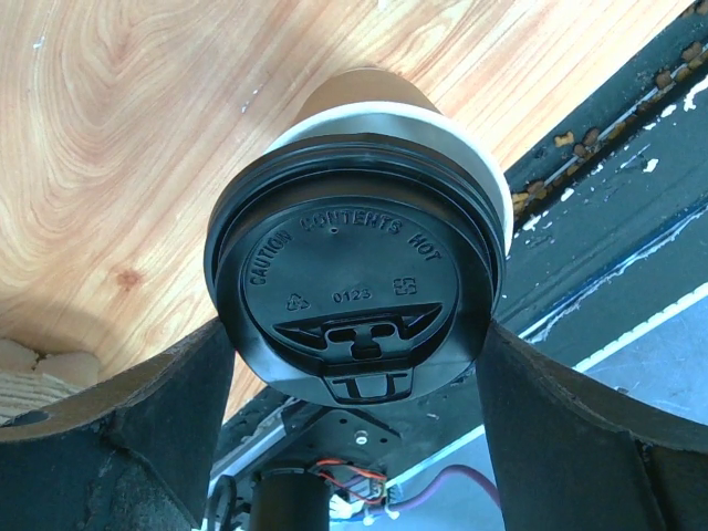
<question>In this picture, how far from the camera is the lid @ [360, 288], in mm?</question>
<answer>Depth: 128mm.</answer>
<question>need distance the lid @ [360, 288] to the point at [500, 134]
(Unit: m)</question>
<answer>0.14m or so.</answer>
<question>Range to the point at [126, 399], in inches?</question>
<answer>Looks like 3in.</answer>
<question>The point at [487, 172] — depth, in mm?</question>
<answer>Its depth is about 136mm.</answer>
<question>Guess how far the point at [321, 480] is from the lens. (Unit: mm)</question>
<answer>About 380mm.</answer>
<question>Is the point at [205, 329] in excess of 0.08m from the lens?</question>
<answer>yep</answer>
